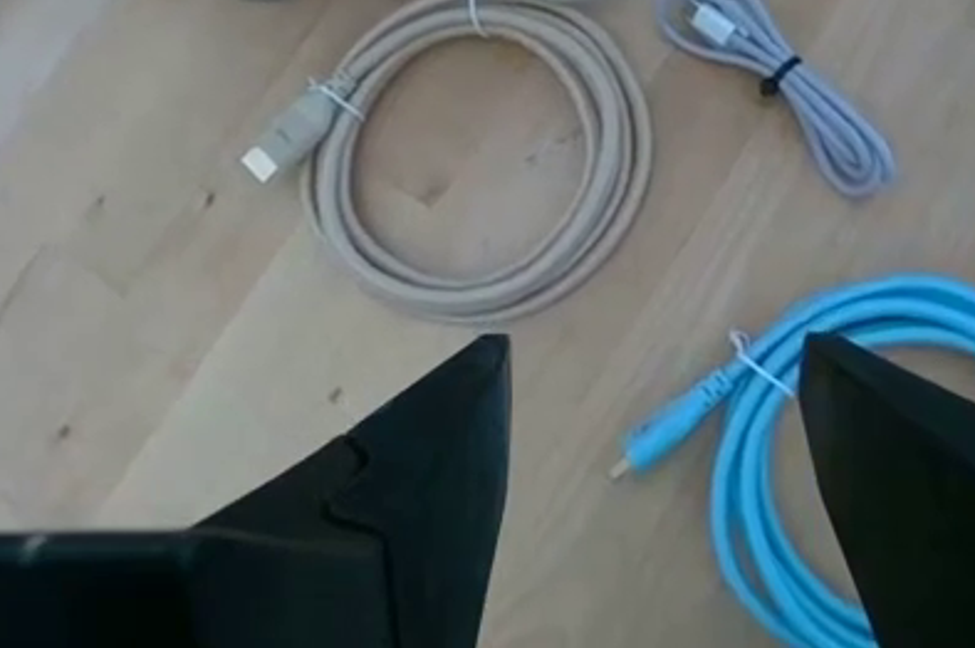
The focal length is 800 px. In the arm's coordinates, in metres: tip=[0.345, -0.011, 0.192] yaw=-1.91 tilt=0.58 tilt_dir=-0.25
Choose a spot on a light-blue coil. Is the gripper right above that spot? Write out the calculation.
Light-blue coil: at (926, 307)
Spot straight below the gripper: (639, 389)
Offset right in the picture ≈ 0.102 m
Offset up in the picture ≈ 0.026 m
Picture right, in the arm's axes = (cos(yaw), sin(yaw)) = (cos(-1.91), sin(-1.91)) = (-0.333, -0.943)
Picture up, in the arm's axes = (-sin(yaw), cos(yaw)) = (0.943, -0.333)
Move = offset right * picture right + offset up * picture up = 0.102 * (-0.333, -0.943) + 0.026 * (0.943, -0.333) = (-0.009, -0.105) m
Goal = tip + move = (0.345, -0.011) + (-0.009, -0.105) = (0.336, -0.116) m
Distance to move = sqrt((-0.009)^2 + (-0.105)^2) = 0.105 m
Lined up (within 0.02 m)? 0.105 >= 0.02, so no
